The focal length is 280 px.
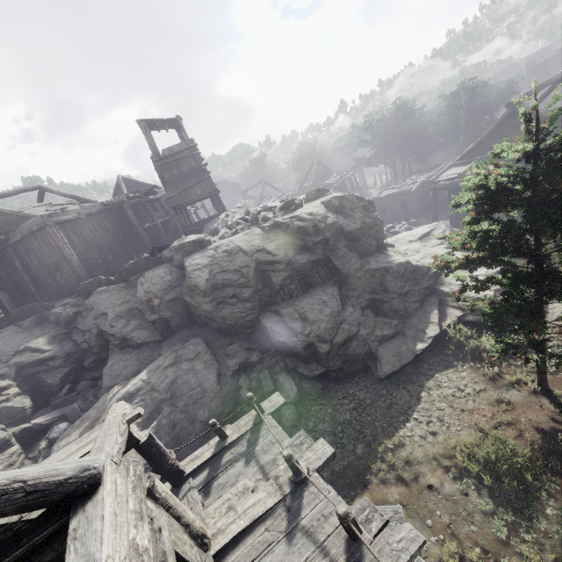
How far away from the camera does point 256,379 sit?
12.0m

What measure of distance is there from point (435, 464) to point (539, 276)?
5525 mm

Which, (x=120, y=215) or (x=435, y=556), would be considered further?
(x=120, y=215)

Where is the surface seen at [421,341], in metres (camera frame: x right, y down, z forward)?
(5.63, 2.40, 11.22)

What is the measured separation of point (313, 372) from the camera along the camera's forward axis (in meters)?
11.4

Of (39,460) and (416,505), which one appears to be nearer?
(416,505)

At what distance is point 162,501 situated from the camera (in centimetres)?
434

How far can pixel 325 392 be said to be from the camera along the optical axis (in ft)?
37.1

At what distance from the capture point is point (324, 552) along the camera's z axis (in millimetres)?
4570

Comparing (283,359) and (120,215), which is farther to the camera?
(120,215)

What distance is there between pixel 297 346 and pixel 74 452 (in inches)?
309

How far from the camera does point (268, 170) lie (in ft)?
252

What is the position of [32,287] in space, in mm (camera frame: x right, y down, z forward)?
(-19117, 506, 21578)

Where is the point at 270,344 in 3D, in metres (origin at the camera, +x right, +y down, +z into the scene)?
(-0.52, 3.00, 13.26)

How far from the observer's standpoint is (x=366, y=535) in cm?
459

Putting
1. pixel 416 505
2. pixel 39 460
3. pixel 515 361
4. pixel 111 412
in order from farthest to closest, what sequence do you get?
pixel 39 460
pixel 515 361
pixel 416 505
pixel 111 412

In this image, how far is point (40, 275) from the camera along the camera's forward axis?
2134 centimetres

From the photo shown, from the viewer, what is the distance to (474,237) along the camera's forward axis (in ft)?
23.1

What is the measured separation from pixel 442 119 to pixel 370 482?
42.6 meters

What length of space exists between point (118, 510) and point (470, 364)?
37.1ft

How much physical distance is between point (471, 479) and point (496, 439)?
1.47 m

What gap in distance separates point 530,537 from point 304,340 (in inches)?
297

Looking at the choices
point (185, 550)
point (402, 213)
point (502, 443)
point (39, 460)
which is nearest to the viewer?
point (185, 550)
